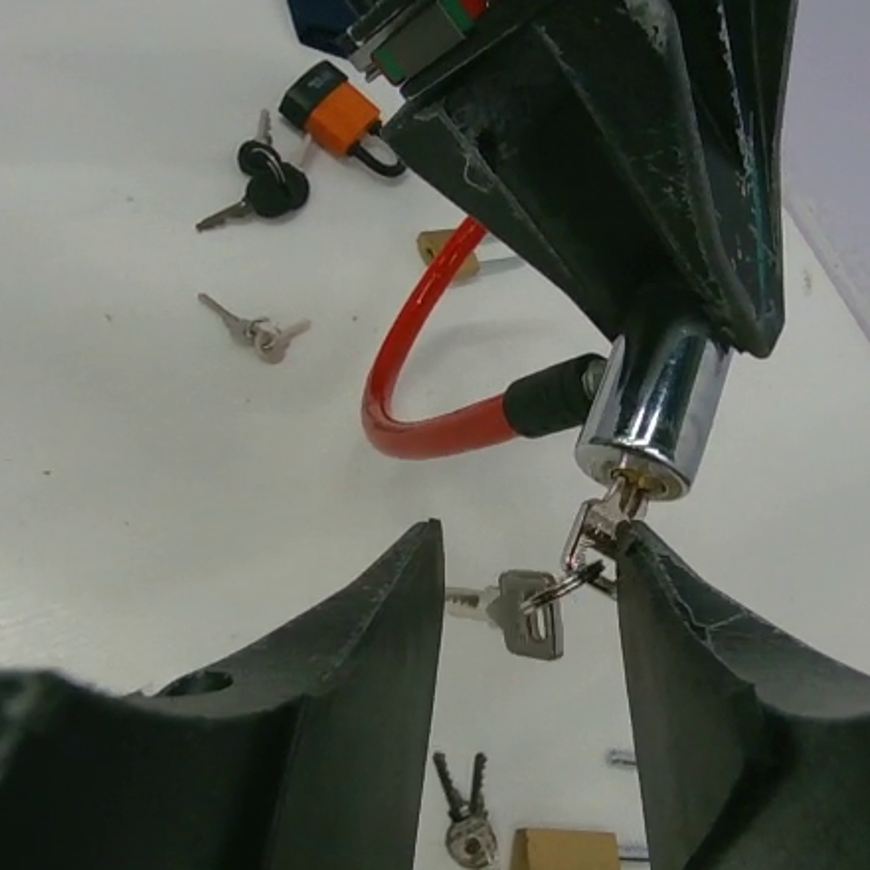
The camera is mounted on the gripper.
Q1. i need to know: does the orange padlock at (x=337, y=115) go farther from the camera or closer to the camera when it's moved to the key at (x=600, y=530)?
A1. closer

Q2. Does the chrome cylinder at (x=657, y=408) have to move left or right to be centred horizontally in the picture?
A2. left

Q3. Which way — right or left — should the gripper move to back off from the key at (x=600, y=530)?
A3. left

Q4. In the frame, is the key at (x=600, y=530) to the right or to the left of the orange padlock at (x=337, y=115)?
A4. right

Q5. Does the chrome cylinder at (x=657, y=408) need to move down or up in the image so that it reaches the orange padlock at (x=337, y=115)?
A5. up

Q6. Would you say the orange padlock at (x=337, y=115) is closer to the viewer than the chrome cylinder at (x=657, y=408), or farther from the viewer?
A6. farther

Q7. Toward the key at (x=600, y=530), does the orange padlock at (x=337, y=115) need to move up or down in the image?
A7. down

